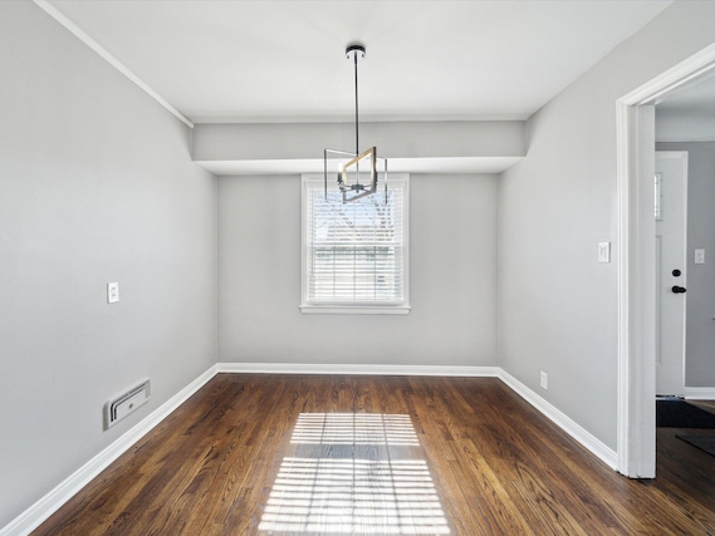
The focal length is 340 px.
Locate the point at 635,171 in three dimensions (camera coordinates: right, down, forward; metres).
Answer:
(1.57, -0.55, 2.01)

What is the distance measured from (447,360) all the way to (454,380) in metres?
0.25

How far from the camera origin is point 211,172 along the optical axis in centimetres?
364

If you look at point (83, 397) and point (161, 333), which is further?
point (161, 333)

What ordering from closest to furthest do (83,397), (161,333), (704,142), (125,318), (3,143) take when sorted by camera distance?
(3,143) → (83,397) → (125,318) → (161,333) → (704,142)

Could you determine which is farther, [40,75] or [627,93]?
[627,93]

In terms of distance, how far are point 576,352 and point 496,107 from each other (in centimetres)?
209

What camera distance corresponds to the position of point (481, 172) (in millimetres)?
3777

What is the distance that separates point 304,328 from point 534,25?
3.18 meters

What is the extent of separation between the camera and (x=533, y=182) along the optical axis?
10.2 feet

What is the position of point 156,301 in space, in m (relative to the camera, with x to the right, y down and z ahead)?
(-1.57, 0.26, 2.63)

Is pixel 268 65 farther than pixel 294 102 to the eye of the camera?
No

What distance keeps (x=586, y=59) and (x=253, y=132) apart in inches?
105

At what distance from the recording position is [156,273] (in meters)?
2.63

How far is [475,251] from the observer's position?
3826 millimetres

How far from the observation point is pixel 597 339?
2.29 m

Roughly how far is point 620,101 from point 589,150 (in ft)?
1.11

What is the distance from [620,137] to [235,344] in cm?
376

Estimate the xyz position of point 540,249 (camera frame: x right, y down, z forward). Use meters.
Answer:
(1.55, -0.16, 2.98)

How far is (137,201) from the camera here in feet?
7.91

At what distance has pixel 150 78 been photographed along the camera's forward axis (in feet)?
7.97

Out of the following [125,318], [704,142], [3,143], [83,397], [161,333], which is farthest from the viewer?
[704,142]

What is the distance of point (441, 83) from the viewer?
8.52 ft
